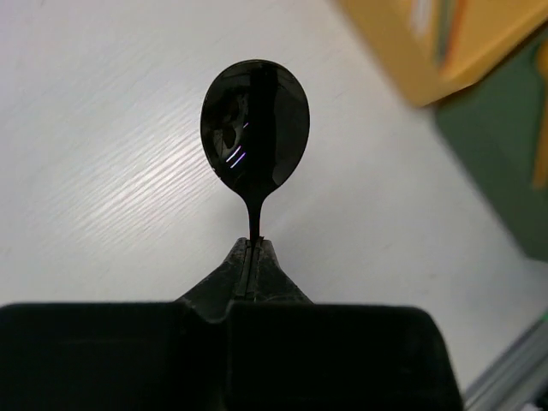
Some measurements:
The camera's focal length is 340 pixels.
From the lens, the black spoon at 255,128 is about 119 mm away.
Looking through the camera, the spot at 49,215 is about 255 mm away.
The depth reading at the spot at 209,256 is 275 mm.
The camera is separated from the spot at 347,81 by 294 mm.
